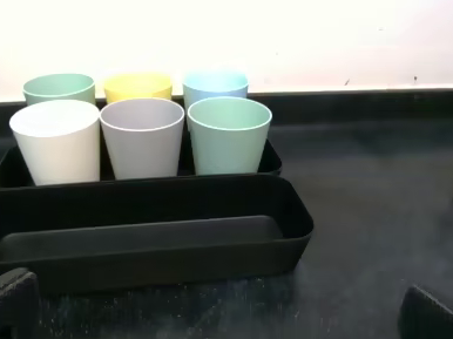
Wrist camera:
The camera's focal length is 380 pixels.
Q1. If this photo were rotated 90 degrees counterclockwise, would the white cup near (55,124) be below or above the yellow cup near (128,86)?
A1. Below.

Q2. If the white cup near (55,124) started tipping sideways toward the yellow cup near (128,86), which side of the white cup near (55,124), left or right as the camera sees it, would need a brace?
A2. Right.

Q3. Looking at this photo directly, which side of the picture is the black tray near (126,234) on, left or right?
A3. Left.

